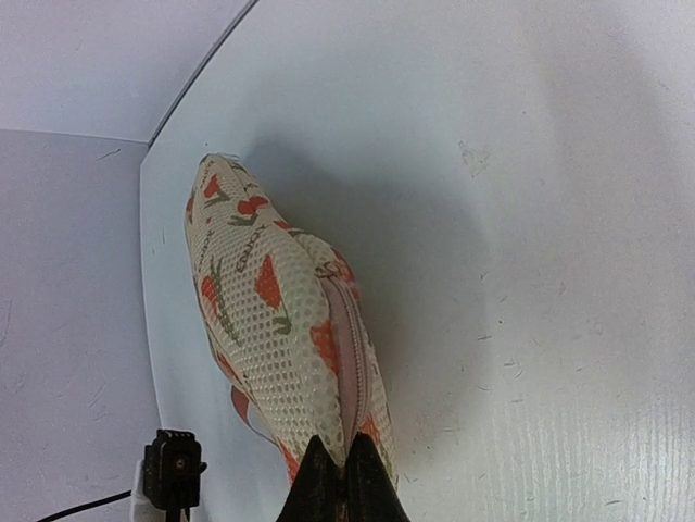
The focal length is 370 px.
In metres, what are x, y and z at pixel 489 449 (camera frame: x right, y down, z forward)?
(0.077, 0.096, 0.165)

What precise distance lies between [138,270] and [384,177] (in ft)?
1.927

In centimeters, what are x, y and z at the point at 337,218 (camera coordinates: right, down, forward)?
(-0.2, -2.9, 24.4)

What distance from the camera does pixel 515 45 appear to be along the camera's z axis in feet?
0.491

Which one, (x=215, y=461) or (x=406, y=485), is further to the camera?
(x=215, y=461)

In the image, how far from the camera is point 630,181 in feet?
0.389

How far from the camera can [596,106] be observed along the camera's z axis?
12.6cm

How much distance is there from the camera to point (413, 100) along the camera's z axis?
197mm

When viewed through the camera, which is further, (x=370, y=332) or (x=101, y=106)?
(x=101, y=106)

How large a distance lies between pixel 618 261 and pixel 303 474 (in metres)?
0.141

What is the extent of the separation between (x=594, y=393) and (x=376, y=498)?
0.403ft

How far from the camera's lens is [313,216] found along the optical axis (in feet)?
0.856

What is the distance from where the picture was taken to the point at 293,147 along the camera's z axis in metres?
0.279

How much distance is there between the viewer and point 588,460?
0.418 ft

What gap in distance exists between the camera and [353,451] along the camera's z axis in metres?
0.078

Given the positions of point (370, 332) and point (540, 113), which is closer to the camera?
point (540, 113)

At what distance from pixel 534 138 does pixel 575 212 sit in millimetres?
39

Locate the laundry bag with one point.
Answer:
(273, 315)
